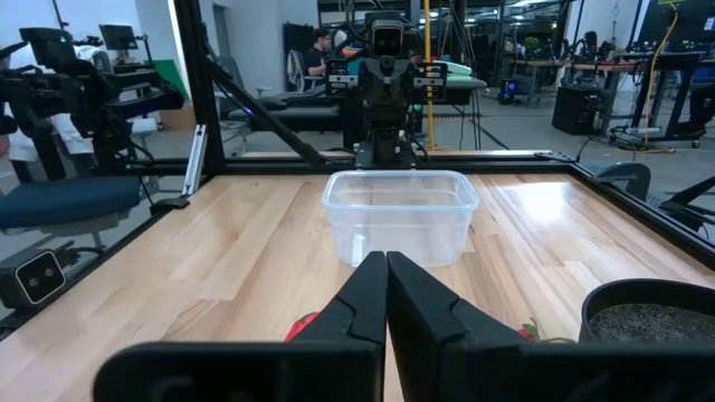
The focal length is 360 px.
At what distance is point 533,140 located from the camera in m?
3.967

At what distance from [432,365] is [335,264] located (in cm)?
37.7

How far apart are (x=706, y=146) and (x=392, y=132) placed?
4905 mm

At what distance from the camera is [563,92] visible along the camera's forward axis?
4.587 m

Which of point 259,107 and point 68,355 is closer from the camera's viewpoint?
point 68,355

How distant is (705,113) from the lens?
3.990 metres

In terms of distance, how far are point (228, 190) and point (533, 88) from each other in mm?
5249

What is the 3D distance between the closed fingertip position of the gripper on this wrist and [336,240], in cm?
31.2

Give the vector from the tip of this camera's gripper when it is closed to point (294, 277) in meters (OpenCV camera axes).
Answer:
(-0.083, 0.066, 0.308)

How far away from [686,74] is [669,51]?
1.051 ft

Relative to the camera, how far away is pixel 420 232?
39.6 centimetres

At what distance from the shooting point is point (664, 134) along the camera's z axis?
406.4cm

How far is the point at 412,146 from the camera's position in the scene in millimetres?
800

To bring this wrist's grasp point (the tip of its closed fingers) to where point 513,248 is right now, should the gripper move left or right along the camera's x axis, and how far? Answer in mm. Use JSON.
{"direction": "right", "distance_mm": 190}

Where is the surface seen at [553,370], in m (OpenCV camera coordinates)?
(0.020, 0.017, 0.036)

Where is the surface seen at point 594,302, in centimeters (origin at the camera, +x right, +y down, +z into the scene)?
(14.8, 6.1, 22.3)

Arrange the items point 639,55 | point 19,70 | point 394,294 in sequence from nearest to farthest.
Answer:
1. point 394,294
2. point 19,70
3. point 639,55

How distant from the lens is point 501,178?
707mm

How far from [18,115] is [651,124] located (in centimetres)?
538.8

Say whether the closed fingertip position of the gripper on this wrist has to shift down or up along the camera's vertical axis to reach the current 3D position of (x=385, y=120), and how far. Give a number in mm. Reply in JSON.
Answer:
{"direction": "up", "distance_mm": 183}

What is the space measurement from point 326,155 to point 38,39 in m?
0.532

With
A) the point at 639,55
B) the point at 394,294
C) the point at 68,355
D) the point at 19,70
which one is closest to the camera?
the point at 394,294

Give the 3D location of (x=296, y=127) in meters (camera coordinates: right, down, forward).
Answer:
(-0.192, -0.245, 1.155)

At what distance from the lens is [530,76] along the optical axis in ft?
16.116

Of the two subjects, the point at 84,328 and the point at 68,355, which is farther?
the point at 84,328

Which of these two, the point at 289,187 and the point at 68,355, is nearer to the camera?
the point at 68,355

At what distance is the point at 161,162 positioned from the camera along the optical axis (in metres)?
0.811
